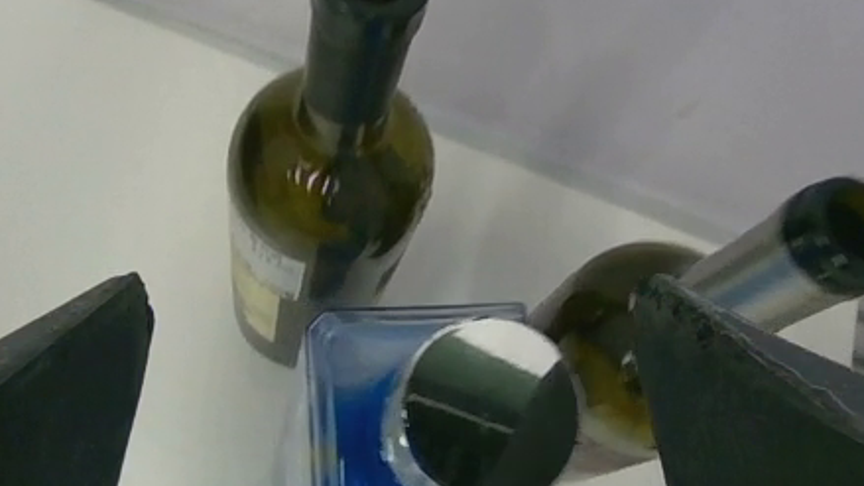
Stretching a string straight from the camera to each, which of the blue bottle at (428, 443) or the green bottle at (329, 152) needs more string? the green bottle
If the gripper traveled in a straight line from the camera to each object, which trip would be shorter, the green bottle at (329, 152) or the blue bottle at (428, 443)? the blue bottle
